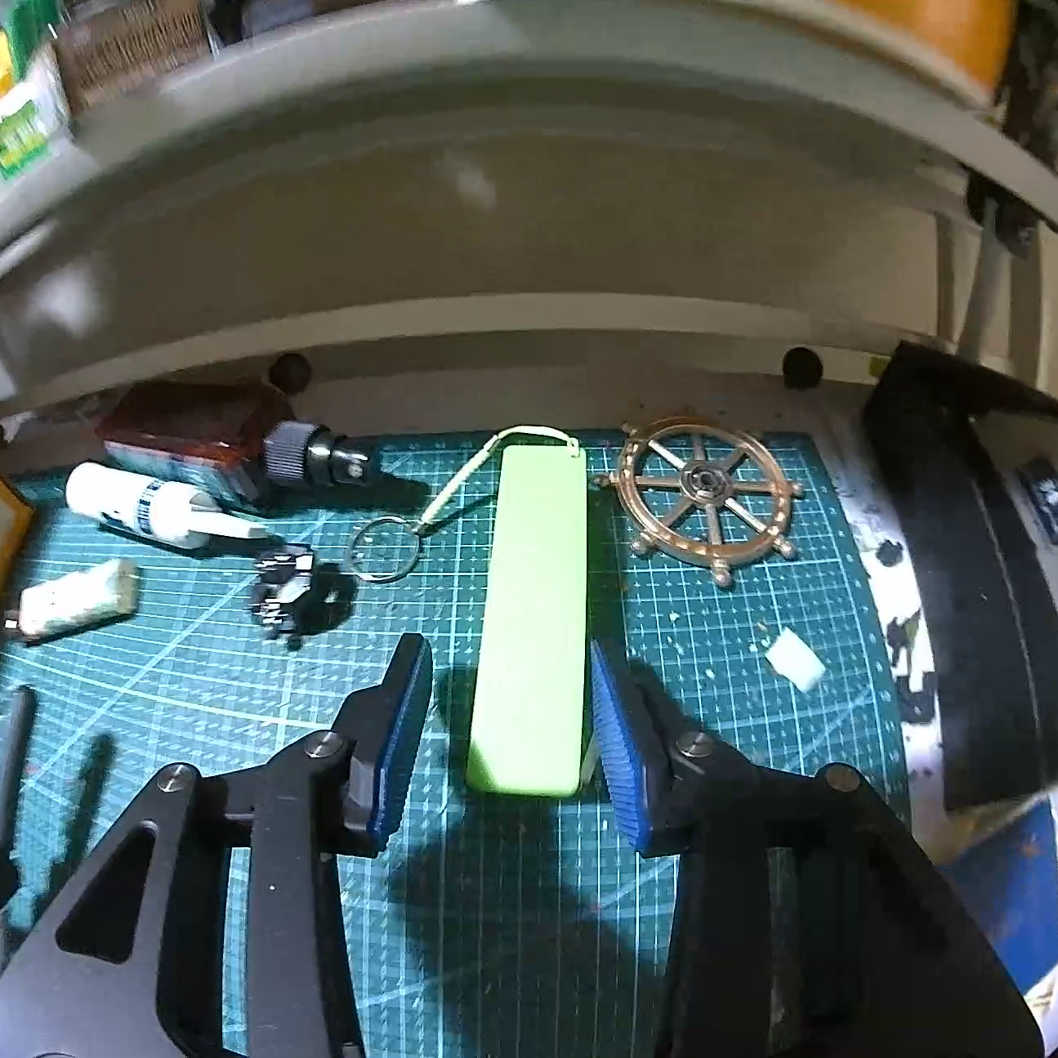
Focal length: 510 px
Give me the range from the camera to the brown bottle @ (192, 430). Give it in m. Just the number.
0.153

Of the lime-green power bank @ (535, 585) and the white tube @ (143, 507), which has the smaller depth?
lime-green power bank

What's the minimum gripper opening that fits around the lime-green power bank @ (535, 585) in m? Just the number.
0.023

